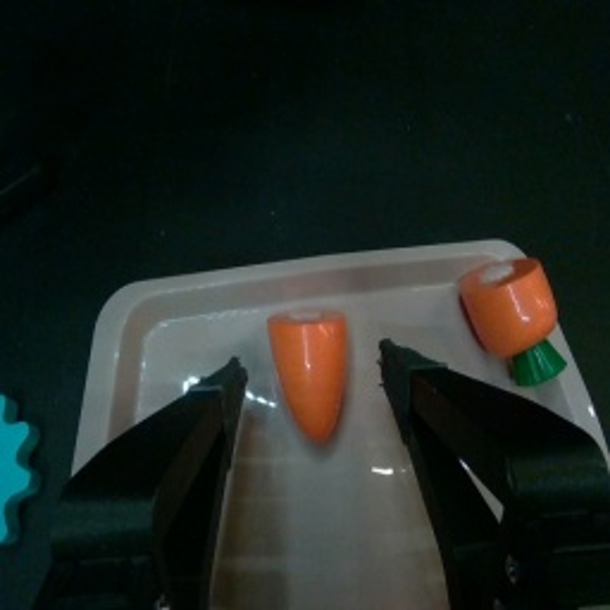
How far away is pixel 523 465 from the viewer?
0.237 ft

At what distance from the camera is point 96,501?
0.07m

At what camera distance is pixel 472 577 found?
0.10 metres

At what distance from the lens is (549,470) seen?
72 millimetres

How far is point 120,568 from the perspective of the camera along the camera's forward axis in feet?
0.23

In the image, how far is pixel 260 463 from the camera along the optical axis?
0.16 metres

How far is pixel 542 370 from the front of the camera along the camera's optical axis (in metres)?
0.16

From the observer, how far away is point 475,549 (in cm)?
10.0

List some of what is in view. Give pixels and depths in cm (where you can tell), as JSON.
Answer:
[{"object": "pale salmon board", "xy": [167, 334]}, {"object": "carrot", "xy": [310, 377], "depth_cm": 14.8}]

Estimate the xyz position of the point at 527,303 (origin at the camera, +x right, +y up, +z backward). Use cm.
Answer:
(9.5, 0.1, -15.9)
